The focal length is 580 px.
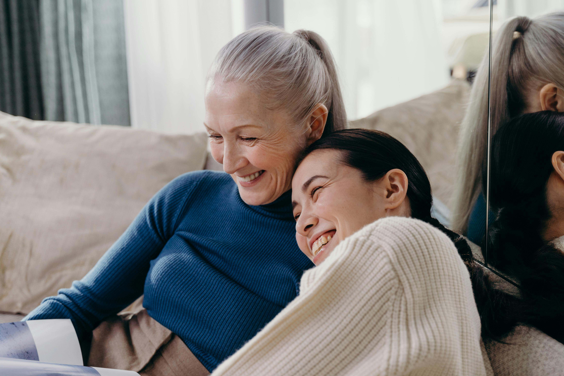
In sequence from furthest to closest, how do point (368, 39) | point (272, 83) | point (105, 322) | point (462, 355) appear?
point (368, 39) > point (105, 322) > point (272, 83) > point (462, 355)

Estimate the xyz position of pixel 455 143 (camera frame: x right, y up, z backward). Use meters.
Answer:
(0.37, 0.10, -1.24)

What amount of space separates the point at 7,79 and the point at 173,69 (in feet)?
2.70

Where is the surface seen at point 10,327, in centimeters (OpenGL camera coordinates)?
(-52, -27, -111)

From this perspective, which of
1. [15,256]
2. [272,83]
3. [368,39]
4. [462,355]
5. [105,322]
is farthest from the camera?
[368,39]

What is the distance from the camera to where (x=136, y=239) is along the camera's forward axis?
4.11 feet

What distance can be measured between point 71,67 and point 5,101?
35 cm

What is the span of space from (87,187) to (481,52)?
1.18 metres

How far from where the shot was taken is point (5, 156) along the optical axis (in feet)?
5.91

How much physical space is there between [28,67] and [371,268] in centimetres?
259

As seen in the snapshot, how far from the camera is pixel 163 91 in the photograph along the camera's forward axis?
260 centimetres

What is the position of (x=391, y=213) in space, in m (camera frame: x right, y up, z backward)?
(0.18, -0.04, -0.95)

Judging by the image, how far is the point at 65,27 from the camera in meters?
2.72

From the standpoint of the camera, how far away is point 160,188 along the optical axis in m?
1.77

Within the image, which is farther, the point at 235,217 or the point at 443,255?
the point at 235,217

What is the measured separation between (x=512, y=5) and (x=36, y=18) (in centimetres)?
242

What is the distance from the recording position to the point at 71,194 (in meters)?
1.75

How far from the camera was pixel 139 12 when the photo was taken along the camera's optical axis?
2551mm

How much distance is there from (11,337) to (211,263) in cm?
39

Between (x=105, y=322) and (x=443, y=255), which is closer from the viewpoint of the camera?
(x=443, y=255)

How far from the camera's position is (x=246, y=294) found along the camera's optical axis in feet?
3.60

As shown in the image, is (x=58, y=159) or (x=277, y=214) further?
(x=58, y=159)

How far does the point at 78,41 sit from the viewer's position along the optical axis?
107 inches
